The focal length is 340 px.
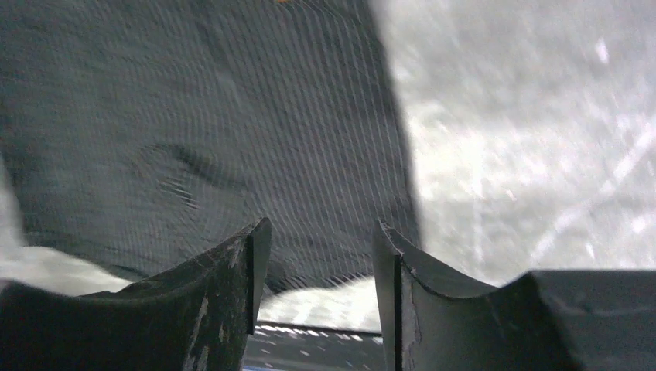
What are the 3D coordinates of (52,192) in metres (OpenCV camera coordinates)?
(-0.252, 0.007, 0.297)

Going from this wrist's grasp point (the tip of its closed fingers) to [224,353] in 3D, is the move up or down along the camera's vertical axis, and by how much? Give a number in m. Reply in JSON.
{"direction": "down", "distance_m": 0.026}

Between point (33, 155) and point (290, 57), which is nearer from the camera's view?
point (290, 57)

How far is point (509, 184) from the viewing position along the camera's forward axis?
8.15 inches

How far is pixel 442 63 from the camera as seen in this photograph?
0.611 feet

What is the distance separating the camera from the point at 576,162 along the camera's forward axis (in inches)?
7.61

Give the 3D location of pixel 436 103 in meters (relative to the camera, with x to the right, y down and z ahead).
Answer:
(0.060, -0.047, 0.196)

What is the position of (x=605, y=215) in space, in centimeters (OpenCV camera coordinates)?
(16.6, 1.9, 20.3)

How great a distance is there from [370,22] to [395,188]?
0.337ft

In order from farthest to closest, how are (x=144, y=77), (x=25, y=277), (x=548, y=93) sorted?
(x=25, y=277) > (x=144, y=77) > (x=548, y=93)

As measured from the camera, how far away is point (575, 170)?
0.20 metres

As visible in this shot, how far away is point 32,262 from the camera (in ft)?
1.15

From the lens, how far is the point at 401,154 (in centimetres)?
21.4

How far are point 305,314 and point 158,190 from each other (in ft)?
0.53

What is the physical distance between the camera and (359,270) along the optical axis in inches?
10.27

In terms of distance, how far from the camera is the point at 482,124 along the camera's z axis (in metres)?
0.20

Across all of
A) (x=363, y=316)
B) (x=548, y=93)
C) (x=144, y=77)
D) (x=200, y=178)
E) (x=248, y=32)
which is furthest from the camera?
(x=363, y=316)

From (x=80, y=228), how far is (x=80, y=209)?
0.02 metres

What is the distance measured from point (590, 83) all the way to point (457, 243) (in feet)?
0.40

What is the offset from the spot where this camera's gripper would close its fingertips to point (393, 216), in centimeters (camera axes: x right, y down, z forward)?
(4.7, 0.4, 8.4)

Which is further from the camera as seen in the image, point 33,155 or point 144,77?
point 33,155

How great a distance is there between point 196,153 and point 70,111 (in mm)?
107

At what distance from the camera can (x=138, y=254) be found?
308 mm

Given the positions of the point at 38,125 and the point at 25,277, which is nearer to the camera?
the point at 38,125

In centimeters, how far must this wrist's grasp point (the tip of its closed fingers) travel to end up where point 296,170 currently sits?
9.2

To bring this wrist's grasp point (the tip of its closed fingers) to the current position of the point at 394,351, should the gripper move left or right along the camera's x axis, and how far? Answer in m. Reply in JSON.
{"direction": "right", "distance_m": 0.022}

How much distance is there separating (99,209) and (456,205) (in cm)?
29.7
